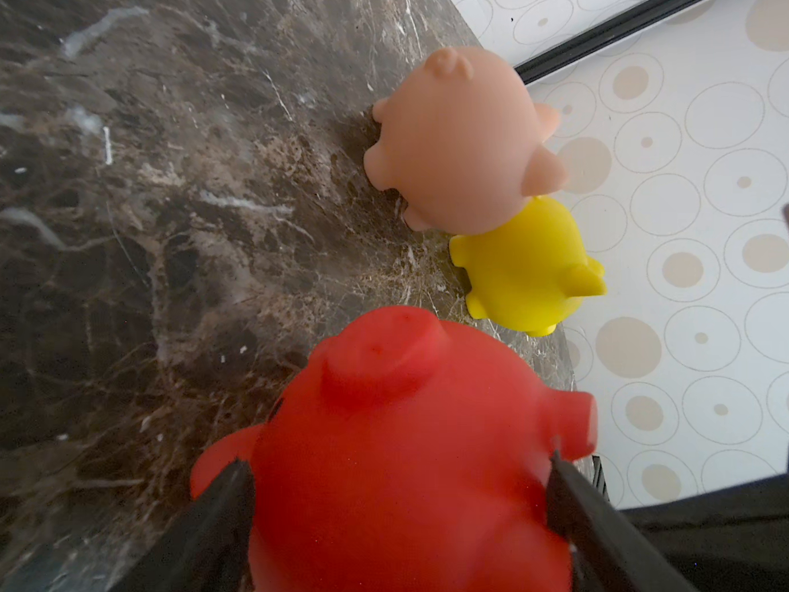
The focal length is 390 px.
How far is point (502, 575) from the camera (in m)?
0.077
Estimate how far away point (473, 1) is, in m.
0.618
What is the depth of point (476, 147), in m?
0.223
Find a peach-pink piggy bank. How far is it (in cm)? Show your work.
Position in the image: (457, 152)
Edges: (404, 80), (520, 211)
Apparent size = √((520 - 404)² + (211 - 80)²) = 175 px
Physical size ≈ 10.7 cm
Depth = focal length × physical size / apparent size = 390 × 10.7 / 175 = 23.8 cm
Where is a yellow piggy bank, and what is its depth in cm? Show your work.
Position in the image: (530, 269)
Edges: (466, 302), (584, 245)
Apparent size = √((584 - 466)² + (302 - 245)²) = 131 px
Physical size ≈ 10.6 cm
Depth = focal length × physical size / apparent size = 390 × 10.6 / 131 = 31.6 cm
